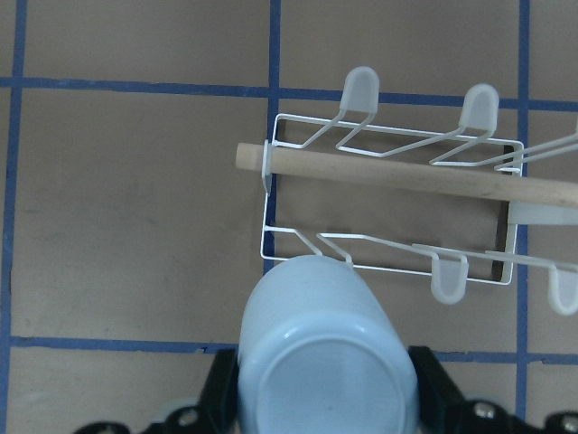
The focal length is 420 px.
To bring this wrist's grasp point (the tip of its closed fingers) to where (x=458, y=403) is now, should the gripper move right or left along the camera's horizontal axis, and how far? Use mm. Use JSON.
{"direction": "right", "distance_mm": 34}

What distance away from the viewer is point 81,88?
387 mm

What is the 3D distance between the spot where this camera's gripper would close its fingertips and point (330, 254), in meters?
0.230

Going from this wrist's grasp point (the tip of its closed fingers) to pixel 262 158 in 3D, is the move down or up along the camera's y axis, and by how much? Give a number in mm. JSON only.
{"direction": "up", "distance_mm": 87}

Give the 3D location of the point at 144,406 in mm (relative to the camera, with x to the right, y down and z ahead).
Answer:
(-133, 173, 383)

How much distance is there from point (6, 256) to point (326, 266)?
13.41 inches

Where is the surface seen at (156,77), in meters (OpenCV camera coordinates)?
(-0.124, -0.129, 0.389)

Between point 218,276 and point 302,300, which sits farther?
point 218,276

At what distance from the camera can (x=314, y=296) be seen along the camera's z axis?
0.485 ft

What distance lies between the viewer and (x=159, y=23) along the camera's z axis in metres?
0.390

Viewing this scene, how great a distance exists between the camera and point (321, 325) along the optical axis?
0.422 ft

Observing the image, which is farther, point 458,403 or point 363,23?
point 363,23

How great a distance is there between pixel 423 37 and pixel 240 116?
187 mm

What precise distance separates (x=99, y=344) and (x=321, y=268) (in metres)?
0.292

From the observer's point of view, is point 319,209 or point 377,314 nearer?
point 377,314

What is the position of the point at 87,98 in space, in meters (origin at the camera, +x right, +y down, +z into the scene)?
(-0.188, -0.110, 0.387)

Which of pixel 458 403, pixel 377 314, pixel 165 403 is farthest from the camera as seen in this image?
pixel 165 403

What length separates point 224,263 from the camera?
38.7 centimetres

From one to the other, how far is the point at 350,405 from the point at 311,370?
1.6 cm

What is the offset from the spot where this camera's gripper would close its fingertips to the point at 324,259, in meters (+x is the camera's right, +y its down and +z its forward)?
(0.004, -0.038, 0.035)

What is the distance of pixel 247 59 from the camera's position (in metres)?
0.391

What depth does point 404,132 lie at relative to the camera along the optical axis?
38.8cm

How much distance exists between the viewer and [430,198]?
0.391 meters

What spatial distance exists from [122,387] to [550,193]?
373 mm

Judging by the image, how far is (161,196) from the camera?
1.269ft

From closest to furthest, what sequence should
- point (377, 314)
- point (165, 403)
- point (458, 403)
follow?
point (458, 403), point (377, 314), point (165, 403)

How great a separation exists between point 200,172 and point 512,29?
323 millimetres
